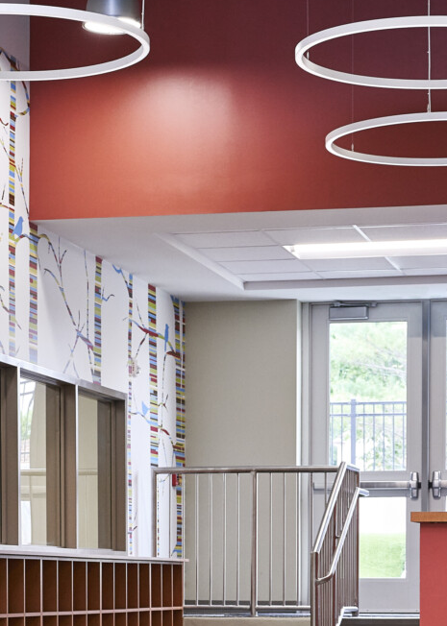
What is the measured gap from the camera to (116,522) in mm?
13282

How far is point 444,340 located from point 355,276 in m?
1.43

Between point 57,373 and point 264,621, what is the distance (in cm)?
270

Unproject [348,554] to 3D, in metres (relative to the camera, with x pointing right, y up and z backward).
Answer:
(0.99, -1.92, -12.79)

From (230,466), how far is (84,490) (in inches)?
93.6

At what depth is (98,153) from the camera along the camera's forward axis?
1128 centimetres

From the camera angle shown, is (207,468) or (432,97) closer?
(432,97)

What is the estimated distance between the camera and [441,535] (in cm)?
578

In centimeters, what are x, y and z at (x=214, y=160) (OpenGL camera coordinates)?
(-6, 103, -1103)

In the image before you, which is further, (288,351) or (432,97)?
(288,351)

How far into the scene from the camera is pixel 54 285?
39.2 ft

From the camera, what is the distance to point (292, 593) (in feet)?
48.4

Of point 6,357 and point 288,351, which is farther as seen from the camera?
point 288,351

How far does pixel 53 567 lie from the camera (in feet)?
34.3

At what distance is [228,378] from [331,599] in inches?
155

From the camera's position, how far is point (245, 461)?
15.2m

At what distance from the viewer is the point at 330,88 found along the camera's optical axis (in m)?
10.9

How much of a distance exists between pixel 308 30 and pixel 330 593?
402 centimetres

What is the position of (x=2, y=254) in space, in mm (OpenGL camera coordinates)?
(-1488, 390, -10908)

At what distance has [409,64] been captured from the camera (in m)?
10.7

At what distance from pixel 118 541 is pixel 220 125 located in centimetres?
394
